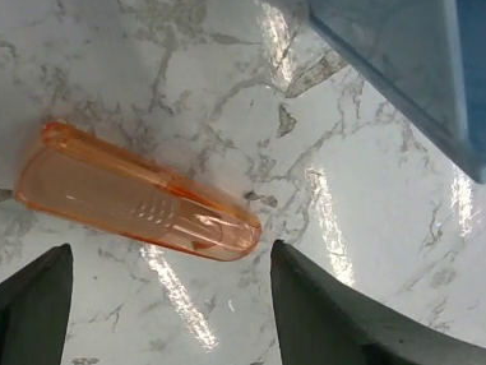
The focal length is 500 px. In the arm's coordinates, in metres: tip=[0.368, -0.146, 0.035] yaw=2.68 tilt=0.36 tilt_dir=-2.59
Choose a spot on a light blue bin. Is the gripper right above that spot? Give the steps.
Light blue bin: at (481, 110)
Where the gripper would land: (163, 232)
Offset right in the image ≈ 0.048 m
Offset up in the image ≈ 0.061 m
Image right, in the arm's axes = (cos(yaw), sin(yaw)) = (cos(2.68), sin(2.68)) = (-0.895, 0.445)
Image up, in the arm's axes = (-sin(yaw), cos(yaw)) = (-0.445, -0.895)
Move = offset right · image right + offset up · image up = 0.048 · (-0.895, 0.445) + 0.061 · (-0.445, -0.895) = (-0.070, -0.033) m
Target = tip + move = (0.368, -0.146) + (-0.070, -0.033) = (0.298, -0.179) m
Distance to move = √((-0.070)² + (-0.033)²) = 0.077 m
Lined up (within 0.02 m)? 0.077 ≥ 0.02, so no
